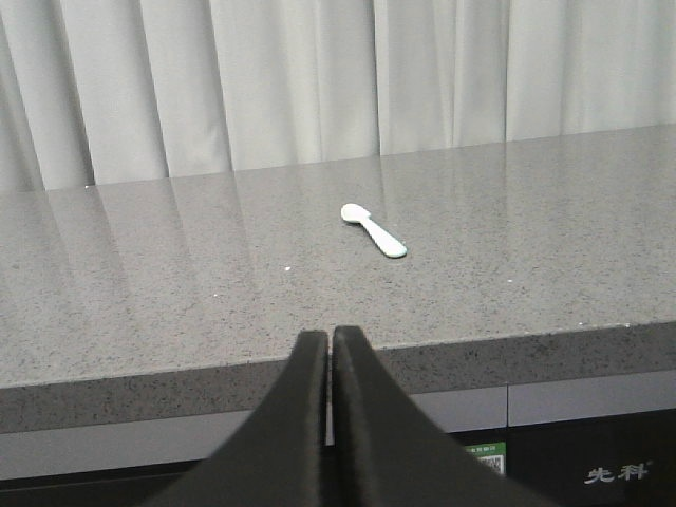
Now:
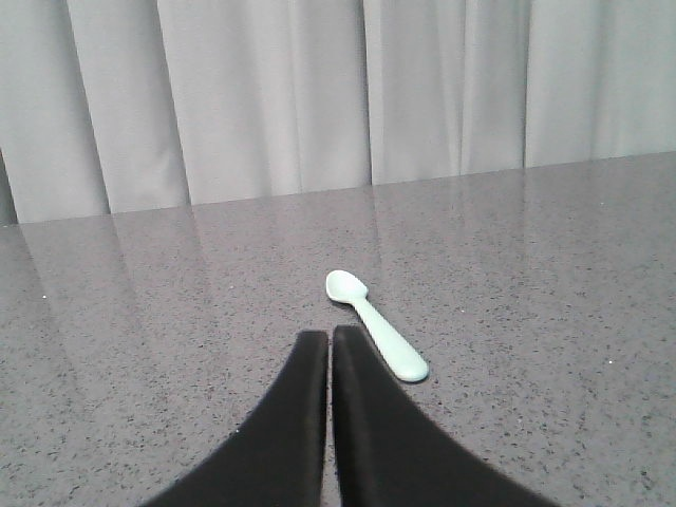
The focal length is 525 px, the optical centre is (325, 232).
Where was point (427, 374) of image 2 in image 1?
[405, 253]
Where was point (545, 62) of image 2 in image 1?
[521, 55]
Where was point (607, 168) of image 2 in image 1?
[571, 141]
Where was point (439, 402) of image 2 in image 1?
[411, 265]
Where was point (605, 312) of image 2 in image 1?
[531, 223]
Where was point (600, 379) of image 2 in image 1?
[514, 253]
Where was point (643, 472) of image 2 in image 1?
[524, 287]
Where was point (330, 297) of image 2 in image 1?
[344, 219]
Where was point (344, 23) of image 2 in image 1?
[358, 24]
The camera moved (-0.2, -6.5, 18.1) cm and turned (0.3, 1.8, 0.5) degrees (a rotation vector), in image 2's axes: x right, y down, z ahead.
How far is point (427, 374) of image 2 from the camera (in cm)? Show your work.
Match in image 1: (405, 253)
Lens distortion: small
Corrected for the turn = (405, 253) rotated by (-0.3, -1.8, -0.5) degrees = (388, 255)
Disparity in y = 255 − 374 = -119 px
Pixels from centre = 255 − 232 = 23 px
Depth = (focal length × move down − pixels from centre × move ahead) ÷ disparity = (525 × (-6.5) − 23 × 18.1) ÷ (-119) = (-3412.5 − 416.3) ÷ (-119) = -3828.8 ÷ (-119) = 32.2 cm
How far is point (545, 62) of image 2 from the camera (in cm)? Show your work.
Match in image 1: (521, 55)
Lens distortion: small
Corrected for the turn = (521, 55) rotated by (-0.3, -1.8, -0.5) degrees = (501, 58)
Disparity in x = 501 − 545 = -44 px
Pixels from centre = 501 − 325 = 176 px
Depth = (focal length × move right − pixels from centre × move ahead) ÷ disparity = (525 × (-0.2) − 176 × 18.1) ÷ (-44) = (-105 − 3185.6) ÷ (-44) = -3290.6 ÷ (-44) = 74.8 cm
